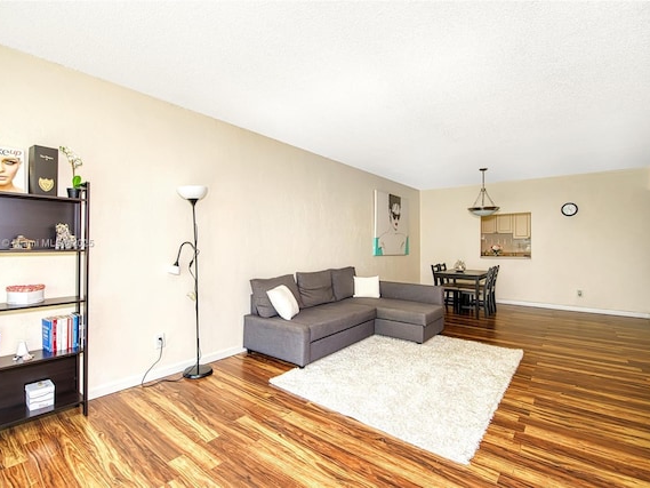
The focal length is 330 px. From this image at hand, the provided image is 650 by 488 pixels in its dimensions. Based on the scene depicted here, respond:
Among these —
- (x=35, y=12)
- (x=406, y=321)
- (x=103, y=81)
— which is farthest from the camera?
(x=406, y=321)

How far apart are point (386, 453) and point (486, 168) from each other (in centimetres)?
520

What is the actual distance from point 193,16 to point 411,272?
667 cm

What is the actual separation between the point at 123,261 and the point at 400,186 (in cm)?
574

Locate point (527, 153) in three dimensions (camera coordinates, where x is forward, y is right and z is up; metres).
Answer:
(4.93, 2.92, 1.31)

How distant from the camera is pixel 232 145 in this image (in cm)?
371

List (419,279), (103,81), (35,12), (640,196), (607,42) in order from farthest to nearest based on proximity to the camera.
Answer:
(419,279)
(640,196)
(103,81)
(607,42)
(35,12)

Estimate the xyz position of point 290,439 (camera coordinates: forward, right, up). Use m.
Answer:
(2.12, -0.22, -1.24)

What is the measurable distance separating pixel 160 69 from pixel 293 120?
1.41 m

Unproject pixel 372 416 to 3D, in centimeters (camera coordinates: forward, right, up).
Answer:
(239, 34, -123)

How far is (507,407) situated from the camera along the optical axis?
2.60 m

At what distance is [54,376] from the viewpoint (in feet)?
7.96

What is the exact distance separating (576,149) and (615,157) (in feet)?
3.15

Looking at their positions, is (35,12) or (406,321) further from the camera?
(406,321)

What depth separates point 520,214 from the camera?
6879 millimetres

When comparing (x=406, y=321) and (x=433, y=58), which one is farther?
(x=406, y=321)

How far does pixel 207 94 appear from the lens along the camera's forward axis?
2954mm

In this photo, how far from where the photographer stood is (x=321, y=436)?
2.17 meters

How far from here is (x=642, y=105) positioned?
327 centimetres

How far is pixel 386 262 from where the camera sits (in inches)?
265

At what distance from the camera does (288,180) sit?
4.45 meters

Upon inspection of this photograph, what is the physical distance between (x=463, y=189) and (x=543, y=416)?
19.2 ft

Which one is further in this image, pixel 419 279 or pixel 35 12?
pixel 419 279
